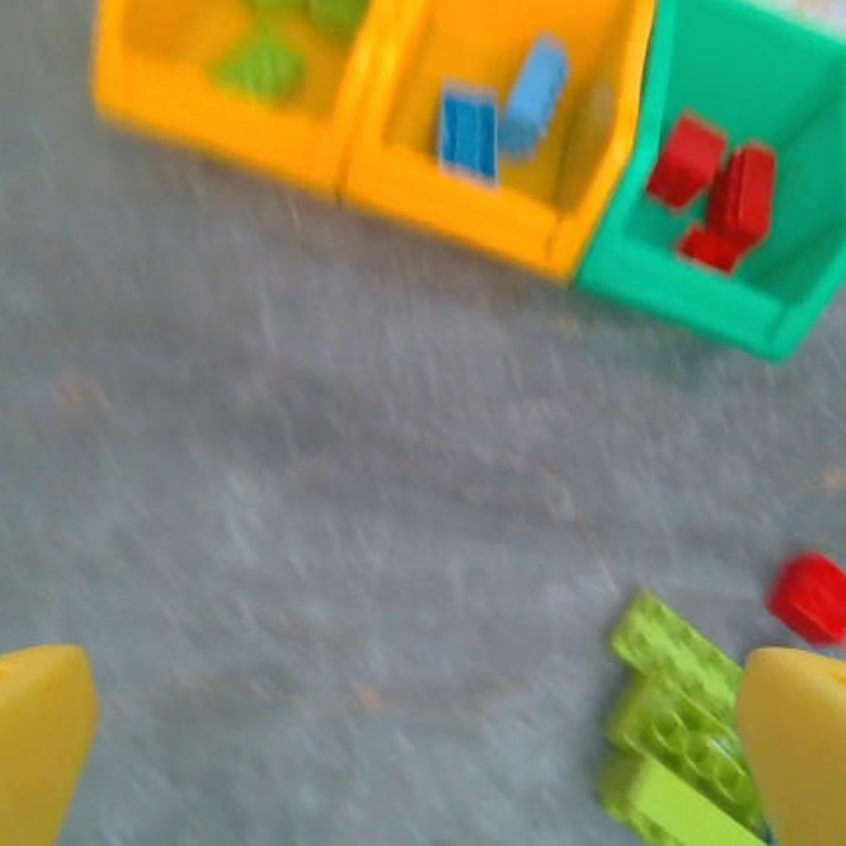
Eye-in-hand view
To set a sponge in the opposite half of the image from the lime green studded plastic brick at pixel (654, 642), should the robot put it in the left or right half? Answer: Left
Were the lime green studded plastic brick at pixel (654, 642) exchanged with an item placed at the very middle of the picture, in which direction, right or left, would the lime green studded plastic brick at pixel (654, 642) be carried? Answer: Left
